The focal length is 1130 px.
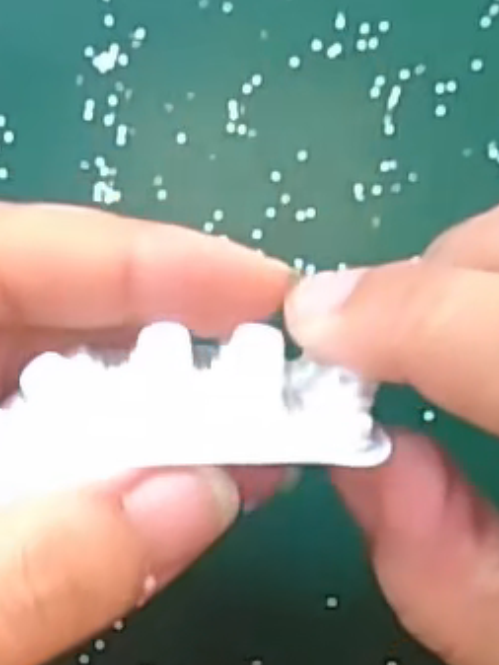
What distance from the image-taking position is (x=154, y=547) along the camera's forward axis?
145 millimetres

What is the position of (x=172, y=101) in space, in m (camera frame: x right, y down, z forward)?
(-0.016, -0.045, 0.230)

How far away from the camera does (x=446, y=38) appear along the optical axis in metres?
0.236

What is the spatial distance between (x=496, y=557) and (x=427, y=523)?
10mm

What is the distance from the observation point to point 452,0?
237 mm

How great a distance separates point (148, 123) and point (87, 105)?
1.3 centimetres

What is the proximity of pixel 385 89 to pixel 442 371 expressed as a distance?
106 mm

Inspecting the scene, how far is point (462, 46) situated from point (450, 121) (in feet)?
0.048

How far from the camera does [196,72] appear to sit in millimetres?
230

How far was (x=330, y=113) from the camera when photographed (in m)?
0.234

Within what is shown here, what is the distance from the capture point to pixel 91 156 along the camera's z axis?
0.228m

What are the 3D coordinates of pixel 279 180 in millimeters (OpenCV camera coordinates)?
(5, -30, 232)

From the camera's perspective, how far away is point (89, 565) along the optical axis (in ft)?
0.447

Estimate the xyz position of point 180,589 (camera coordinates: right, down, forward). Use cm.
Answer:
(-1.4, 5.3, 23.2)

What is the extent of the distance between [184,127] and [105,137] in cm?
1.6

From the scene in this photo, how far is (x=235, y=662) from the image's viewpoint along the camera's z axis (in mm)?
231

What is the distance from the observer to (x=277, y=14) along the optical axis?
23.2cm
